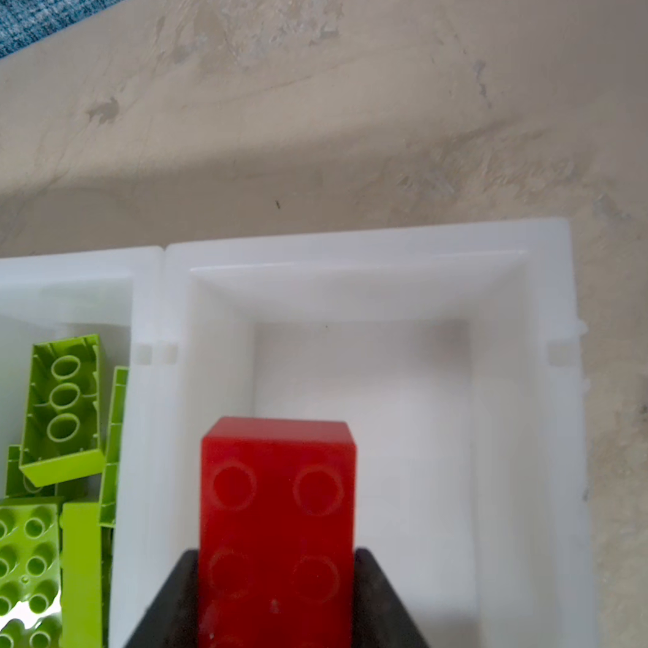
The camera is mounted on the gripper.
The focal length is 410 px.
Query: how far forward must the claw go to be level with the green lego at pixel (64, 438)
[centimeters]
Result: Approximately 9.0 centimeters
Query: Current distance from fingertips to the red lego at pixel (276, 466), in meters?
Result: Approximately 0.032 meters
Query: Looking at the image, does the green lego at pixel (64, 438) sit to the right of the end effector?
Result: No
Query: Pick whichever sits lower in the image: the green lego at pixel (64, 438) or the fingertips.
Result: The fingertips
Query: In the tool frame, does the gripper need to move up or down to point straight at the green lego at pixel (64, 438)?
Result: Down
